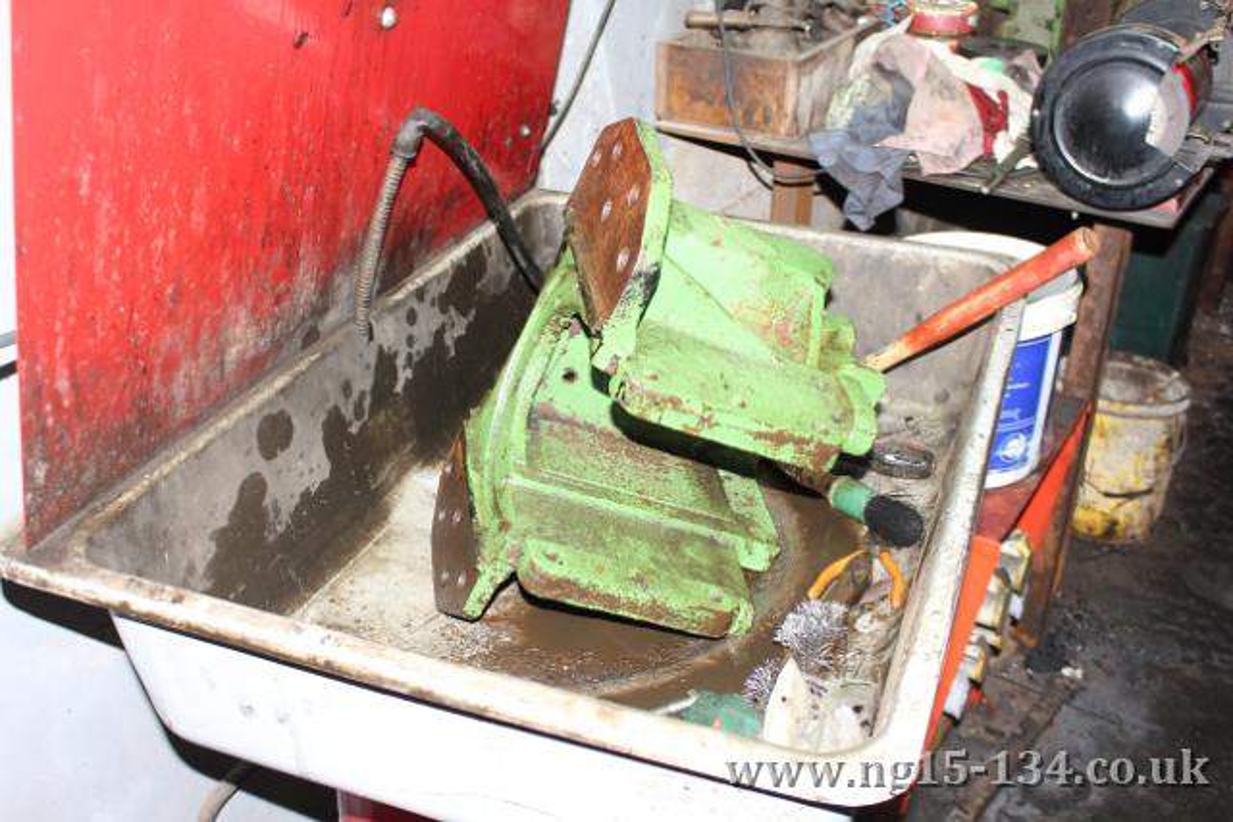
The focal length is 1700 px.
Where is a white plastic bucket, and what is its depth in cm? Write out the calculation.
Pixel: (1027, 357)
Opposite edges: (1016, 237), (1027, 474)
Apparent size = √((1027 − 1016)² + (474 − 237)²) = 237 px
Actual size ≈ 29.9 cm
Depth = focal length × actual size / apparent size = 1700 × 29.9 / 237 = 214.5 cm
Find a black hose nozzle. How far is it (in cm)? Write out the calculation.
Pixel: (392, 193)
Opposite edges: (355, 324), (471, 145)
Apparent size = √((471 − 355)² + (324 − 145)²) = 213 px
Actual size ≈ 22.6 cm
Depth = focal length × actual size / apparent size = 1700 × 22.6 / 213 = 180.4 cm
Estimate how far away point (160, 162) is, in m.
1.48
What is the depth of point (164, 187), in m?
1.49
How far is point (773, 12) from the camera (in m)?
2.56
